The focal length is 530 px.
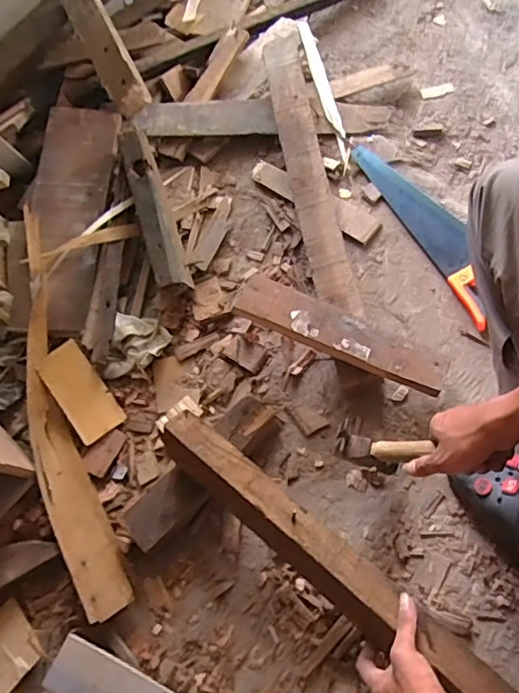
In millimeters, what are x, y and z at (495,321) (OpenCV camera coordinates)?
(252, -27, 542)

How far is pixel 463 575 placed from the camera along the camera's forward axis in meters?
0.675

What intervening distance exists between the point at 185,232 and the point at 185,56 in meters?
0.373

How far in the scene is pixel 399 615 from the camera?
574 mm

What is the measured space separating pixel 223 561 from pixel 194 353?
310mm

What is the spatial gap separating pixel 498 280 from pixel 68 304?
693mm

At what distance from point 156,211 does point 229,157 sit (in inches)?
8.41

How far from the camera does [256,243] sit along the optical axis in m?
0.925

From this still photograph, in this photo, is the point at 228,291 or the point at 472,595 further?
the point at 228,291

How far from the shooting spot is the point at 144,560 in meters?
0.778

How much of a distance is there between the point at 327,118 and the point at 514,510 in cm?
73.5

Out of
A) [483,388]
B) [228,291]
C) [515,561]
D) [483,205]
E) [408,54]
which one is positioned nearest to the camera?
[483,205]

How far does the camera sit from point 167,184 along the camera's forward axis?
3.256 feet

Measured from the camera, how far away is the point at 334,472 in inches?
30.05

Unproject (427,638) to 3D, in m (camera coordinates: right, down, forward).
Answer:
(0.184, 0.312, 0.577)

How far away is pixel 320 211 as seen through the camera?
856 millimetres

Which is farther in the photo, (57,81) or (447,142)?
(57,81)

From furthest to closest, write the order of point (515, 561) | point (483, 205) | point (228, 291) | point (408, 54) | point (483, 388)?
point (408, 54) → point (228, 291) → point (483, 388) → point (515, 561) → point (483, 205)

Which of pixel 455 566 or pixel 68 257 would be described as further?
pixel 68 257

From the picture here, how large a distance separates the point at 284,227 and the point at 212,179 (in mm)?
174

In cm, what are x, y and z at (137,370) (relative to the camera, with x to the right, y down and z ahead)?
(-18.7, 3.5, 87.7)

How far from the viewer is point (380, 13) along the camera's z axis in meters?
1.126

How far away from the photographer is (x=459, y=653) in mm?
571
